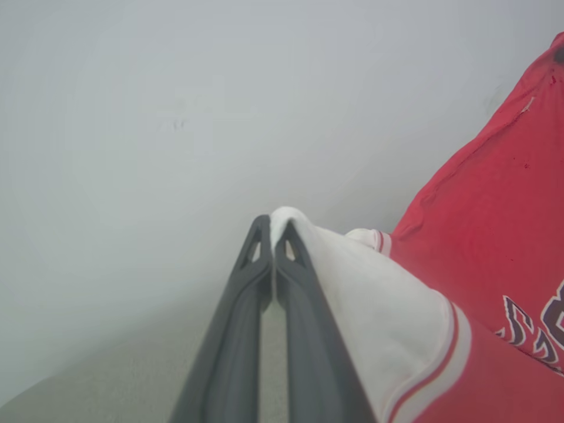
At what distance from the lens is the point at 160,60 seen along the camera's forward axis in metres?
0.430

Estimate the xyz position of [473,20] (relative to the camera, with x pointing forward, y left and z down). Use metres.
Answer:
(0.526, -0.378, -0.377)

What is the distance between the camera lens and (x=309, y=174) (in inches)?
22.53

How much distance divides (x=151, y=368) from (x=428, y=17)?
715 millimetres

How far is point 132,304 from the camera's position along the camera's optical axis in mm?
583

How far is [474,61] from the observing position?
1.852 feet

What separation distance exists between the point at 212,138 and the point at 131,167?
0.475 feet

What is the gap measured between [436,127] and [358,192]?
22.1 centimetres

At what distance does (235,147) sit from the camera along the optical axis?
20.20 inches

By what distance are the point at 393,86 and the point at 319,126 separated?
16.8cm

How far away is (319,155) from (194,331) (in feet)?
1.230

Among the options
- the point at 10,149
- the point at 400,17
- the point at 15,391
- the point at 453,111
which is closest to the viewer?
the point at 15,391

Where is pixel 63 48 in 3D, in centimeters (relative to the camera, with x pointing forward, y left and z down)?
(39.1, 31.1, -23.2)

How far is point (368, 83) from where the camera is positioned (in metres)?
0.528

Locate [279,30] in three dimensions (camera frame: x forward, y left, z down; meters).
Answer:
(0.454, 0.003, -0.296)

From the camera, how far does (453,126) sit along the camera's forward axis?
616 millimetres

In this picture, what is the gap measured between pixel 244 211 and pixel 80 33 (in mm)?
376

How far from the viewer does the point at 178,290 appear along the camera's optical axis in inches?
23.73

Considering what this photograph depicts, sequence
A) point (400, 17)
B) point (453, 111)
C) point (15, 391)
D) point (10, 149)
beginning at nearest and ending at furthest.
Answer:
point (15, 391), point (10, 149), point (400, 17), point (453, 111)

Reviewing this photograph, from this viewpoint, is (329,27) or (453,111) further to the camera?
(453,111)

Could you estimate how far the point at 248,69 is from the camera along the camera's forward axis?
466mm

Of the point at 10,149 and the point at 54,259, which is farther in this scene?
the point at 54,259
